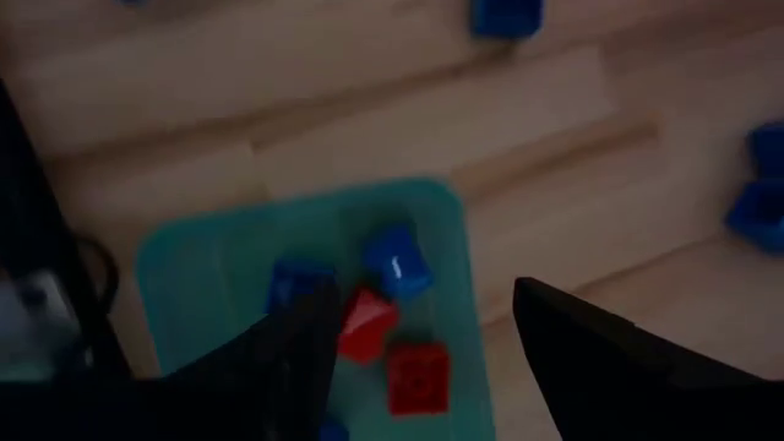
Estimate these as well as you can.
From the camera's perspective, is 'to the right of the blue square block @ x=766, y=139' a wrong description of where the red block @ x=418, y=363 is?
Yes

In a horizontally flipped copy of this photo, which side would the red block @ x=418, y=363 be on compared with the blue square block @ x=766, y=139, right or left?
Right

